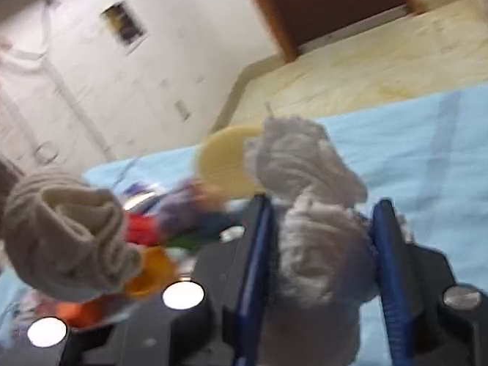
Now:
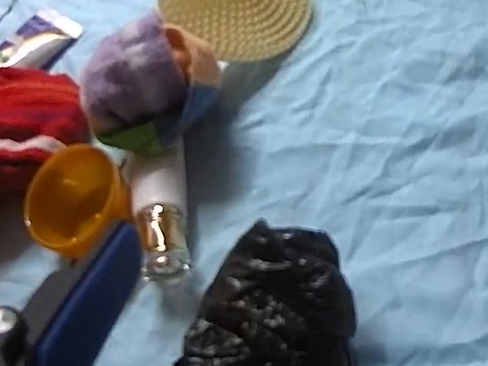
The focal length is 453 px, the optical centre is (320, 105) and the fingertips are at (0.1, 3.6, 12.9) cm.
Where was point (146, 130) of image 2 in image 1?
[188, 237]
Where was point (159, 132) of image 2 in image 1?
[196, 237]
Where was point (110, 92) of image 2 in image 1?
[167, 218]
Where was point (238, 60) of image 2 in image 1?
[248, 196]
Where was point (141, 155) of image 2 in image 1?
[189, 250]
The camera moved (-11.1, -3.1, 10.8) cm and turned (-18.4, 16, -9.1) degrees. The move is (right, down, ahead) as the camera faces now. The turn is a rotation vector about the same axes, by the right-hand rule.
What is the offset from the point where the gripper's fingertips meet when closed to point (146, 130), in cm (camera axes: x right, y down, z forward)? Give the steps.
Match in image 1: (188, 237)
Lens distortion: too large to triangulate
Depth ≈ 15.3 cm
Right of the camera ≈ -6.2 cm
Down from the camera ≈ 0.9 cm
From the fingertips = (right, down, depth) - fingertips = (-6.2, 0.9, 15.3) - (0.1, 3.6, 12.9) = (-6.3, -2.7, 2.4) cm
Between the fingers? no
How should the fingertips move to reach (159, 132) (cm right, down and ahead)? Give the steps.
Match in image 1: (196, 237)
Lens distortion: too large to triangulate
Depth ≈ 15.3 cm
Right of the camera ≈ -5.7 cm
Down from the camera ≈ 0.9 cm
From the fingertips = (right, down, depth) - fingertips = (-5.7, 0.9, 15.3) - (0.1, 3.6, 12.9) = (-5.8, -2.7, 2.4) cm
Between the fingers? no
